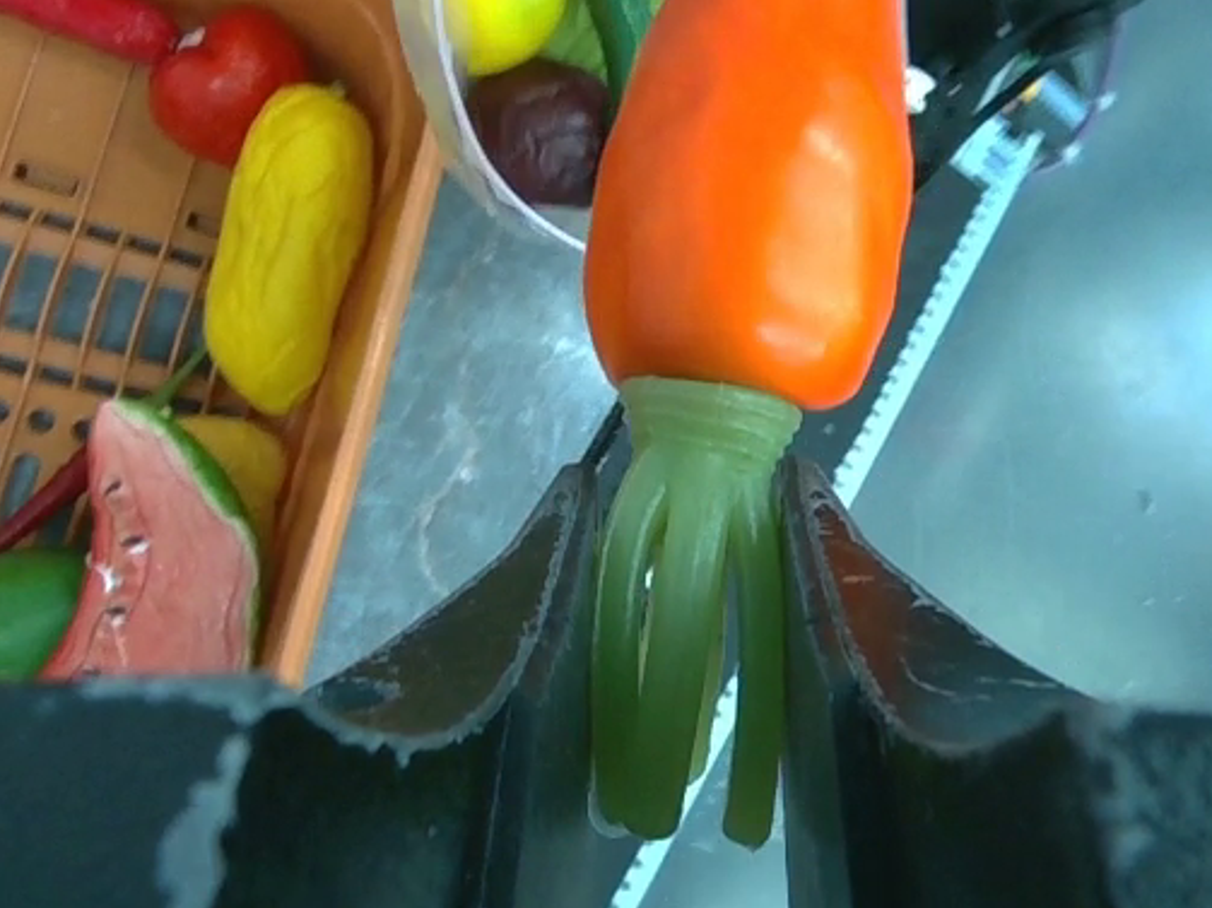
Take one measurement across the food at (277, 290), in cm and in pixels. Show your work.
Real size ≈ 11.8 cm
Edges: (250, 401), (327, 90)
Size in pixels = √((327 - 250)² + (401 - 90)²) = 320 px
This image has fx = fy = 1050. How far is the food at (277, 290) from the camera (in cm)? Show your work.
Distance from the camera = focal length · real size / size in pixels = 1050 · 11.8 / 320 = 38.7 cm
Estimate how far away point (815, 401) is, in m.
0.129
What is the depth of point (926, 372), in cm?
56.8
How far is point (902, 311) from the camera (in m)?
0.566
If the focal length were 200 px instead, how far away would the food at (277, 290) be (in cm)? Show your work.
Distance from the camera = focal length · real size / size in pixels = 200 · 11.8 / 320 = 7.4 cm
